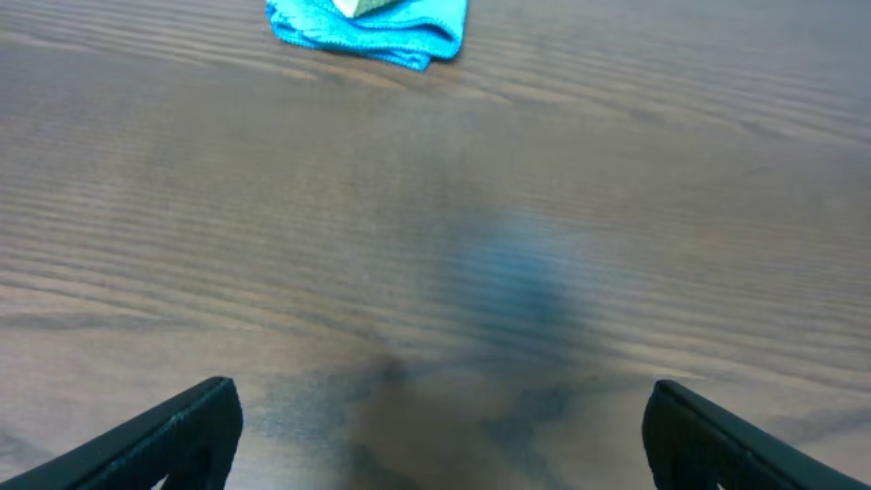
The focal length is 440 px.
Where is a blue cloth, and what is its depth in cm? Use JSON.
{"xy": [406, 33], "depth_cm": 31.0}
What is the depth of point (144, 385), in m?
0.198
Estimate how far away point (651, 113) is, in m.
0.313
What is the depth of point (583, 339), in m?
0.224
